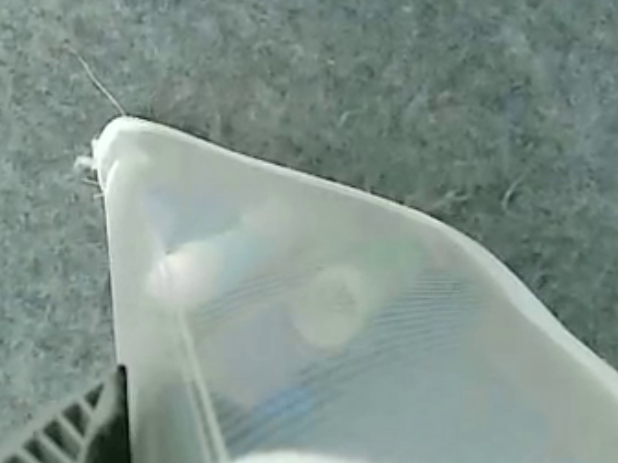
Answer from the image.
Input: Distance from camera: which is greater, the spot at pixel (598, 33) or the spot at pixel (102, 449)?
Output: The spot at pixel (598, 33)
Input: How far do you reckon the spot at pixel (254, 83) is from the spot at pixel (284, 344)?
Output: 9.0 centimetres
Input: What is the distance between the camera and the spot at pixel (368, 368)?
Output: 26.6 centimetres
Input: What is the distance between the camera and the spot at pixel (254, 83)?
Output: 28.8 centimetres
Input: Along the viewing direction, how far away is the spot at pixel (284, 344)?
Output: 26.2 centimetres
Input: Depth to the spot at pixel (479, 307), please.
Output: 28.6 centimetres
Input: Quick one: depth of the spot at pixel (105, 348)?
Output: 26.6 centimetres
